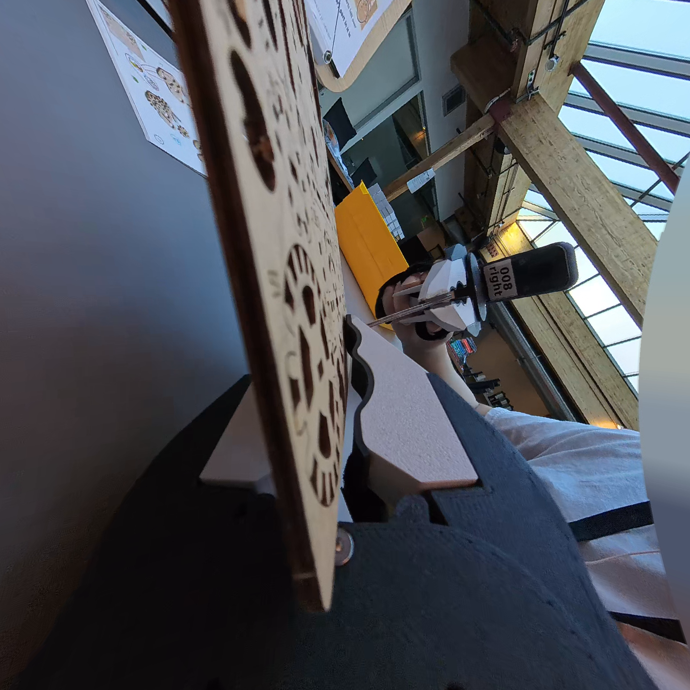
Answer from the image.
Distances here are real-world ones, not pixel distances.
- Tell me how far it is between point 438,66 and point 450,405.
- 6280 mm
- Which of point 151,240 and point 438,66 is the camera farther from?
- point 438,66
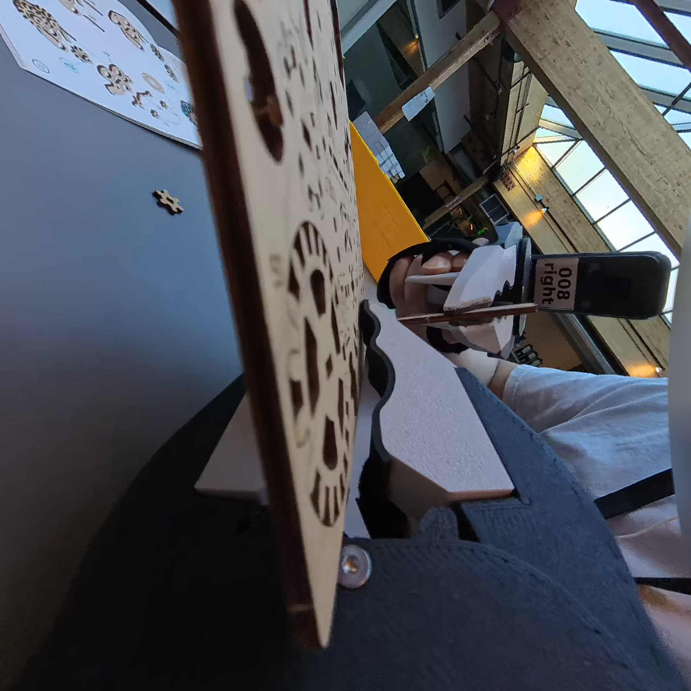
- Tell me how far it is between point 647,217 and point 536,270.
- 4712 mm
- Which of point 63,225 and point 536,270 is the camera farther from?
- point 536,270
